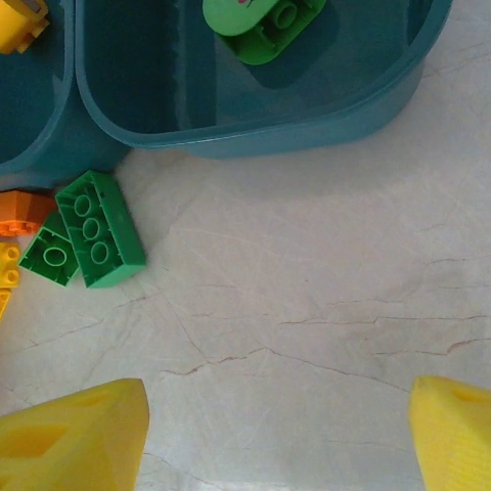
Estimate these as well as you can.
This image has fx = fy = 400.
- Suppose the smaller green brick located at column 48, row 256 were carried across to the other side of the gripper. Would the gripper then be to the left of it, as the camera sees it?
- Yes
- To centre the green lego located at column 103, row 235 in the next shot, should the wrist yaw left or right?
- Left
